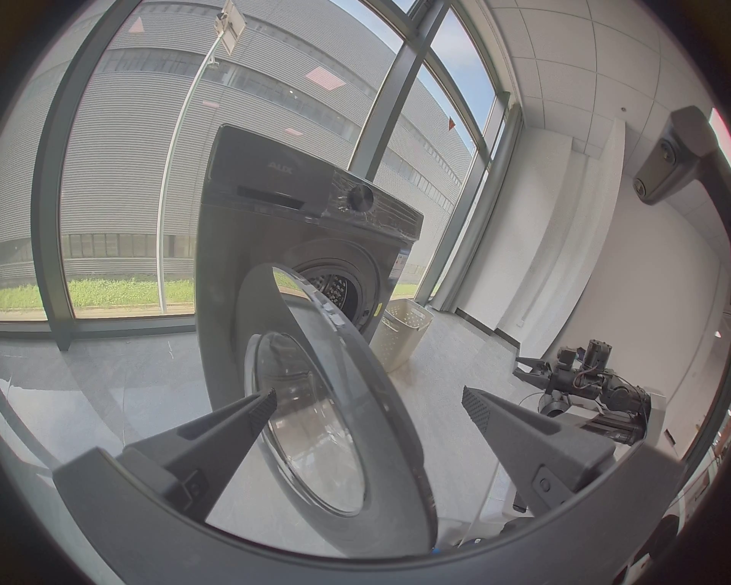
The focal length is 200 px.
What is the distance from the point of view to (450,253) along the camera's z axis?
2.15 meters

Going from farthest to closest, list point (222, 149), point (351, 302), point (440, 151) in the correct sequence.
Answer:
point (440, 151)
point (351, 302)
point (222, 149)

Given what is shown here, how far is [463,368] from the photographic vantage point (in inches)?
55.91

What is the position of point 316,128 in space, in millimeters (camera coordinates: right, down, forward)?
(-233, -785, 772)

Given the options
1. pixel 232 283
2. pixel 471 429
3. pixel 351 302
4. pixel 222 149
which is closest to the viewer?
pixel 222 149

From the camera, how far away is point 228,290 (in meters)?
0.32

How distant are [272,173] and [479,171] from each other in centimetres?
242.1

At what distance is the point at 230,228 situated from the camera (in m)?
0.27

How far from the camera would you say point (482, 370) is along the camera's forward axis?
1474 millimetres

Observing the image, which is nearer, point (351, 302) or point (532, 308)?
point (351, 302)

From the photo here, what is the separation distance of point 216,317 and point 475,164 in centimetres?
260.8

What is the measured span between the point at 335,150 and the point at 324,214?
79.7 cm

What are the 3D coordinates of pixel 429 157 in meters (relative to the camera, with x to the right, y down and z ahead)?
(0.487, -1.026, 1.288)

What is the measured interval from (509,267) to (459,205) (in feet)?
3.29

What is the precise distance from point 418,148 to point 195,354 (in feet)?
5.82

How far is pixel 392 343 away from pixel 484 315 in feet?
6.47

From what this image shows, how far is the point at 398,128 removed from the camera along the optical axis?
0.97 meters

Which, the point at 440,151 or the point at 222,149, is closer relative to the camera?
the point at 222,149

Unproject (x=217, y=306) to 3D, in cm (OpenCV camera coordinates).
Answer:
(-27.7, 2.8, 31.8)

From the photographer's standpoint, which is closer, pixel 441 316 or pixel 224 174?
pixel 224 174

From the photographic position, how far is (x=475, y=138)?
1557 millimetres

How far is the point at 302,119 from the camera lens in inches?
27.84

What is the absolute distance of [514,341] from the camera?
7.510ft
